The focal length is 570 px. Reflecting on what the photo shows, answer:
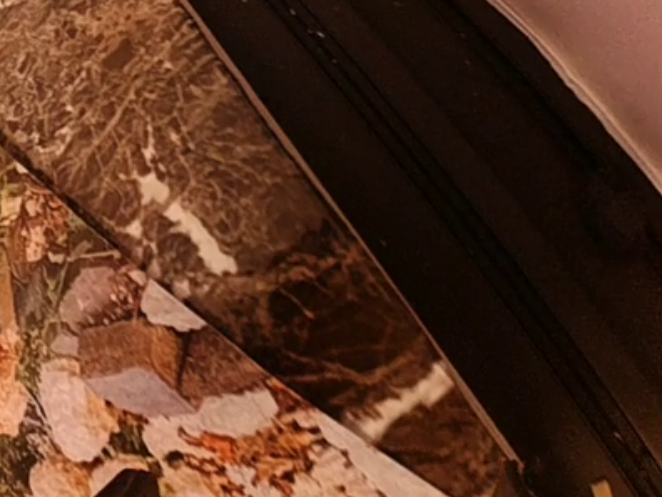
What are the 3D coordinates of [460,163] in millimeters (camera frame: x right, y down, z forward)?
(32, -21, 136)

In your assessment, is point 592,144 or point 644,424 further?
point 592,144

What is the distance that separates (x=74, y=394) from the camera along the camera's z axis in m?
0.153

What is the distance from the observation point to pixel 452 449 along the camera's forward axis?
121mm

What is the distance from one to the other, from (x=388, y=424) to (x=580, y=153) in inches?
3.72

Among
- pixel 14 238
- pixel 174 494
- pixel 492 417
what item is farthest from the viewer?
pixel 14 238

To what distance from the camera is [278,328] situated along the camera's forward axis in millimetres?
136

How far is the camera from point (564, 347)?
0.413ft

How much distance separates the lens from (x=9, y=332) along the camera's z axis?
0.535 feet

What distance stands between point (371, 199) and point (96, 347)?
0.087 metres

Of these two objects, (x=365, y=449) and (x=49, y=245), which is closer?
(x=365, y=449)

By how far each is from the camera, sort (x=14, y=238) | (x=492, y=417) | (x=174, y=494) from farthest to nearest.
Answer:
(x=14, y=238), (x=174, y=494), (x=492, y=417)

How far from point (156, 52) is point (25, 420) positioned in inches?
4.76

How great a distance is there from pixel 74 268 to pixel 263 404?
0.225 feet

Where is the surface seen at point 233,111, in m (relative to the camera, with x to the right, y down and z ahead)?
(-0.025, -0.035, 0.144)

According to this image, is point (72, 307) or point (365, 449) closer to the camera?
point (365, 449)

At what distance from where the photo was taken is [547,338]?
0.126 meters

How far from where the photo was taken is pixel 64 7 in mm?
167

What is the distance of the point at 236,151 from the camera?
0.142 meters

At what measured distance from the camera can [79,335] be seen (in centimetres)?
15.3

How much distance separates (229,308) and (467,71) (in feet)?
0.324

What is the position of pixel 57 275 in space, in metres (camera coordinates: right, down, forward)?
(-0.081, 0.009, 0.157)

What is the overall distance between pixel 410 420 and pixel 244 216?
6.3cm
